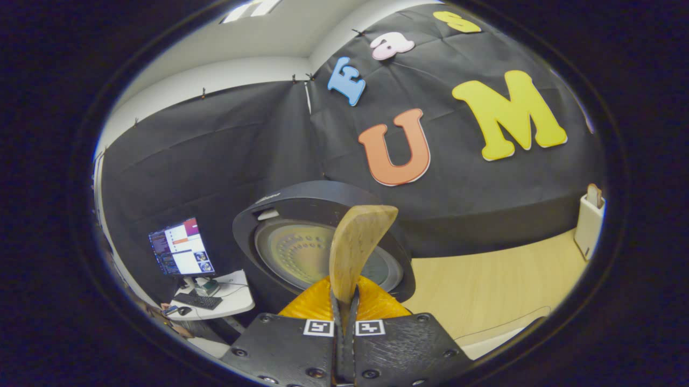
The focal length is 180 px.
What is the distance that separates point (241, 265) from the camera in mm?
958

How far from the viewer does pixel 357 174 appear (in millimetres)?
848

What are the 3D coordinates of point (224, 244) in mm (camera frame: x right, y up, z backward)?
(-735, -251, -916)

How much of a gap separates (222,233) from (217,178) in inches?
15.17

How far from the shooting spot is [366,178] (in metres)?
0.810

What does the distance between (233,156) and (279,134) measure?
31.7 centimetres

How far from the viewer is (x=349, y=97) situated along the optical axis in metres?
0.765

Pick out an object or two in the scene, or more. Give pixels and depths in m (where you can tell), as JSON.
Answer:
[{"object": "pale wooden spoon", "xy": [354, 242], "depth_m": 0.094}, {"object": "white upright chopstick holder", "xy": [588, 226]}]

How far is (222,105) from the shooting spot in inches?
31.03

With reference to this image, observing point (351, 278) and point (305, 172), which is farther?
point (305, 172)

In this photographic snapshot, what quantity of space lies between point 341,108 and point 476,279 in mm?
1051

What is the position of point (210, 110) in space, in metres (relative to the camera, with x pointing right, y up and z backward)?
(-0.889, 0.764, -0.756)

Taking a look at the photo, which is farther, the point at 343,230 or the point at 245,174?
the point at 245,174

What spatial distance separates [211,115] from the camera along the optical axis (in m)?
0.770

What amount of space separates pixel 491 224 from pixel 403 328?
606mm

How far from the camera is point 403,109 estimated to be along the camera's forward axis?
57.8 cm

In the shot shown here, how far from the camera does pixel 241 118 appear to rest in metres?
0.844

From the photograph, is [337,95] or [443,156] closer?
[443,156]
